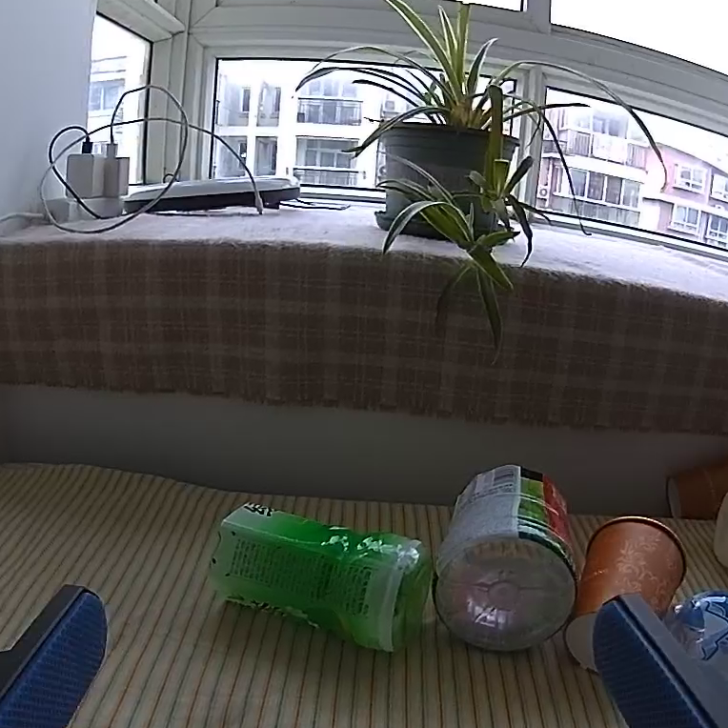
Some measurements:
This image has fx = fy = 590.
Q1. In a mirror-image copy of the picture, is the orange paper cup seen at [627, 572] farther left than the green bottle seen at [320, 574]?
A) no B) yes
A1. B)

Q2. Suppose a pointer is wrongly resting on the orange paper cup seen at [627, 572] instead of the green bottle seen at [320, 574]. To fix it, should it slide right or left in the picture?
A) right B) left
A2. B)

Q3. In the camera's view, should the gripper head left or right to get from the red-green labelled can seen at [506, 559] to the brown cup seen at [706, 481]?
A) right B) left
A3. A)

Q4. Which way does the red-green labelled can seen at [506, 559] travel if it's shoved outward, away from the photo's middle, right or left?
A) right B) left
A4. A)

